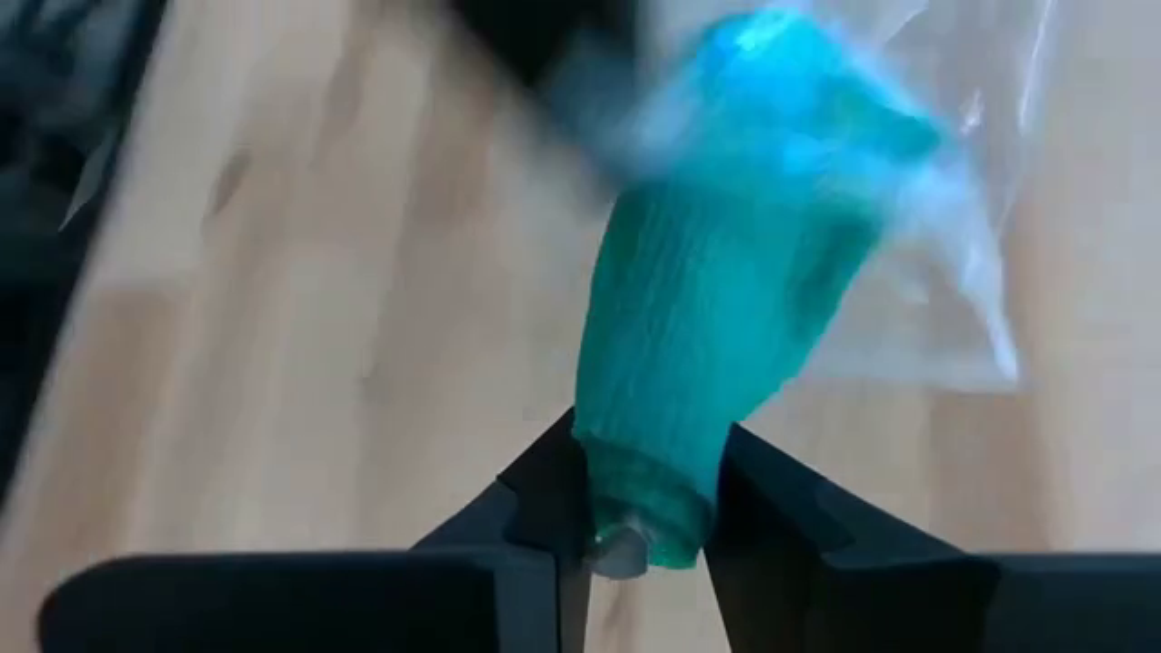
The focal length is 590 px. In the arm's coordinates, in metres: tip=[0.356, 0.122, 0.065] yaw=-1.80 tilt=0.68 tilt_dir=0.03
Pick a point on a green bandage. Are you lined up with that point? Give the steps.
Green bandage: at (728, 272)
Going straight down, the gripper lands at: (647, 428)
Error right in the image ≈ 0.015 m
Error up in the image ≈ 0.018 m
Image right, in the arm's axes = (cos(yaw), sin(yaw)) = (cos(-1.80), sin(-1.80)) = (-0.227, -0.974)
Image up, in the arm's axes = (-sin(yaw), cos(yaw)) = (0.974, -0.227)
Move = error right × image right + error up × image up = 0.015 × (-0.227, -0.974) + 0.018 × (0.974, -0.227) = (0.014, -0.019) m
Target = tip + move = (0.356, 0.122) + (0.014, -0.019) = (0.370, 0.103) m
Length of the move = √(0.014² + (-0.019)²) = 0.024 m
Lined up (within 0.02 m)? 0.024 ≥ 0.02, so no
